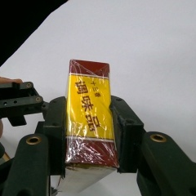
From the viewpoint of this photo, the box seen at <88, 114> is 9 centimetres away.
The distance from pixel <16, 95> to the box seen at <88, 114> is 12 centimetres.
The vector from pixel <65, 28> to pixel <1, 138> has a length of 33 centimetres.
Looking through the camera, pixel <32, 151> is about 6 centimetres away.
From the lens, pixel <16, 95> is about 18 centimetres away.
